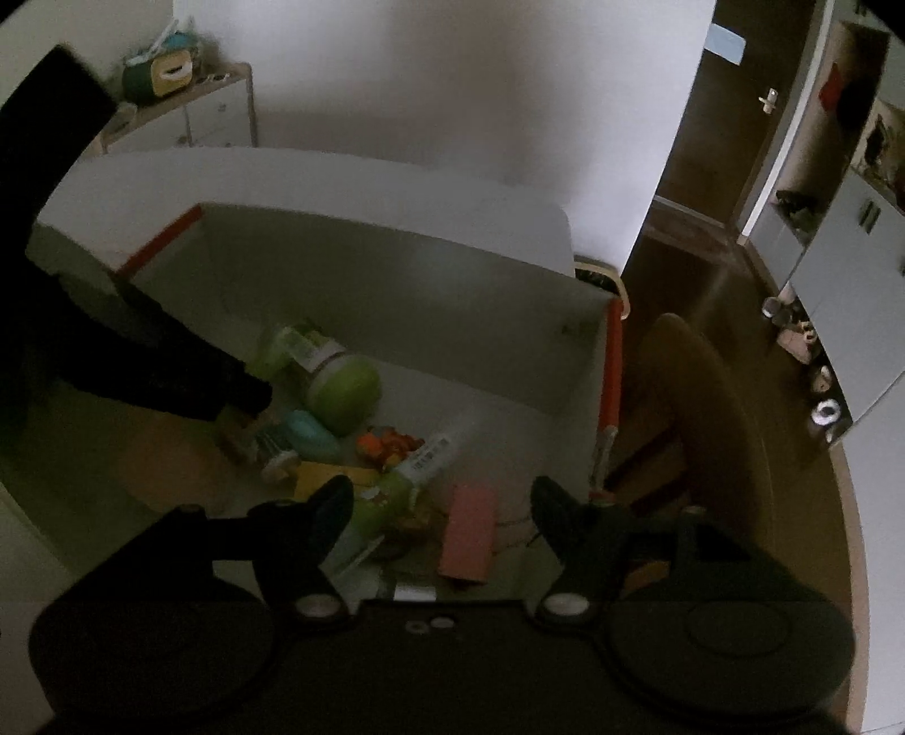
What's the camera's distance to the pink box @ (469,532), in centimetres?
Somewhere near 19.0 centimetres.
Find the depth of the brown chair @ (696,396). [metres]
Around 0.302 metres.
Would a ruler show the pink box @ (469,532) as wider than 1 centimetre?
yes
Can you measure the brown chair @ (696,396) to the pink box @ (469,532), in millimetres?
Approximately 233 millimetres.
